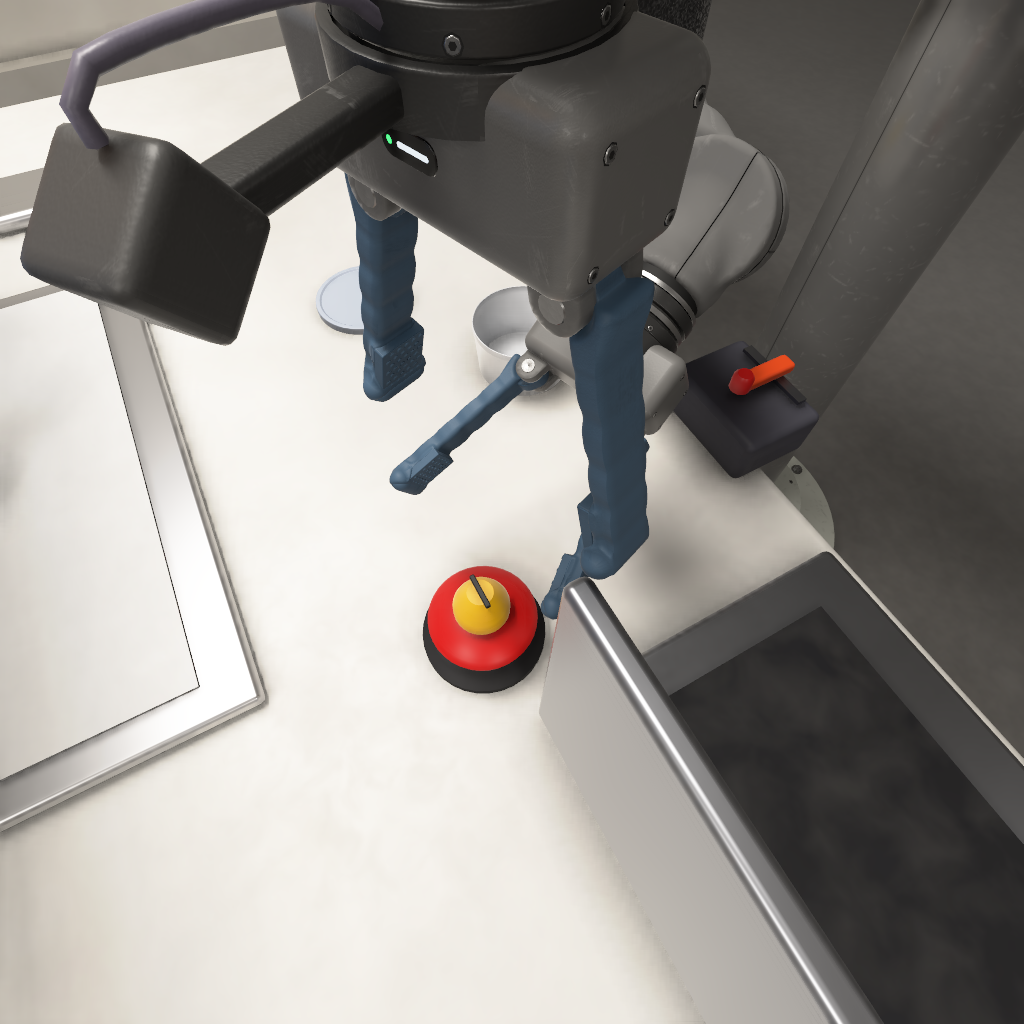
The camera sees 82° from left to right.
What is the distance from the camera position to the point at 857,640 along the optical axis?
1.596ft

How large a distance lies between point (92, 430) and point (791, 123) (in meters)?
2.70

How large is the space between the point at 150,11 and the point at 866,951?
114.93 inches

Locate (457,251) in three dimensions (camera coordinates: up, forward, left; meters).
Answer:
(0.339, 0.764, 0.071)

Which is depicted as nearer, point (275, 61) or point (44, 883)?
point (44, 883)

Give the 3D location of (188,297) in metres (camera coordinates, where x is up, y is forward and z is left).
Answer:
(0.033, 0.090, 0.050)

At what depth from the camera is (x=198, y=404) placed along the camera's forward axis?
24.87 inches

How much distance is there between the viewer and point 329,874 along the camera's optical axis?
0.41 m

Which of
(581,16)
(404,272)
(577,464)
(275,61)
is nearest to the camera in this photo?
(581,16)

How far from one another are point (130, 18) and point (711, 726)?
9.078 feet

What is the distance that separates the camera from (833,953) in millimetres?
184

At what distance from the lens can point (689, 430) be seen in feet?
2.02

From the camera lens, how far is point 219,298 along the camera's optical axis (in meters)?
0.10

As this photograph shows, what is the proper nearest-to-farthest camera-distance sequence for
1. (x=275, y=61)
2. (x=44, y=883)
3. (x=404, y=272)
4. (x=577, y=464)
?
(x=404, y=272) < (x=44, y=883) < (x=577, y=464) < (x=275, y=61)

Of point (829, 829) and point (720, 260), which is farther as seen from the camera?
point (829, 829)

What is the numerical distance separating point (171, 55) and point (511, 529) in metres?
2.47

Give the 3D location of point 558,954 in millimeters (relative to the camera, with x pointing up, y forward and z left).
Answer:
(-295, 392, -31)

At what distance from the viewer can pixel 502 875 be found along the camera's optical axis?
415mm

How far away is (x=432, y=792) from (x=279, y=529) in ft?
0.91

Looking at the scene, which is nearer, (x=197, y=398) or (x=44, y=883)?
(x=44, y=883)

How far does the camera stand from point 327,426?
617 millimetres

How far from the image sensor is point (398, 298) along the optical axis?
0.24 m

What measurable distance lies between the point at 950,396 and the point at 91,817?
1.97m
